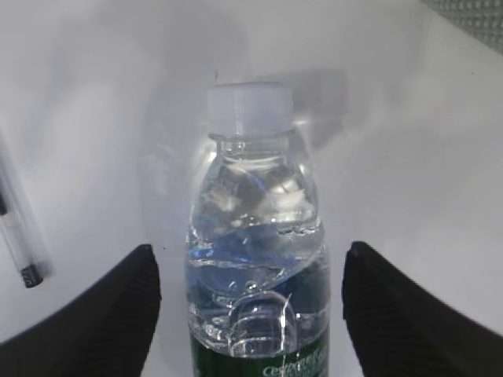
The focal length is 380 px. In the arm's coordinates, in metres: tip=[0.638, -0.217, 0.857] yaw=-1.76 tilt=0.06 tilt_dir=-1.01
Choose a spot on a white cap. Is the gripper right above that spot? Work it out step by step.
White cap: pixel (250, 109)
Going straight down, the gripper lands at: (241, 176)
Gap right in the picture ≈ 0.005 m
Gap up in the picture ≈ 0.031 m
Picture right, in the arm's axes = (cos(yaw), sin(yaw)) = (cos(-1.76), sin(-1.76)) = (-0.188, -0.982)
Picture up, in the arm's axes = (-sin(yaw), cos(yaw)) = (0.982, -0.188)
Move = gap right × picture right + gap up × picture up = 0.005 × (-0.188, -0.982) + 0.031 × (0.982, -0.188) = (0.030, -0.011) m
Goal = tip + move = (0.638, -0.217) + (0.030, -0.011) = (0.668, -0.228) m
Length of the move = √(0.030² + (-0.011)²) = 0.032 m
Lined up (within 0.02 m)? 0.032 ≥ 0.02, so no
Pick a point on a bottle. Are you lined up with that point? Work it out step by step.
Bottle: pixel (257, 266)
Going straight down, the gripper lands at: (241, 176)
Gap right in the picture ≈ 0.004 m
Gap up in the picture ≈ -0.014 m
Picture right, in the arm's axes = (cos(yaw), sin(yaw)) = (cos(-1.76), sin(-1.76)) = (-0.188, -0.982)
Picture up, in the arm's axes = (-sin(yaw), cos(yaw)) = (0.982, -0.188)
Move = gap right × picture right + gap up × picture up = 0.004 × (-0.188, -0.982) + (-0.014) × (0.982, -0.188) = (-0.014, -0.001) m
Goal = tip + move = (0.638, -0.217) + (-0.014, -0.001) = (0.624, -0.218) m
Length of the move = √((-0.014)² + (-0.001)²) = 0.014 m
Lined up (within 0.02 m)? 0.014 < 0.02, so yes
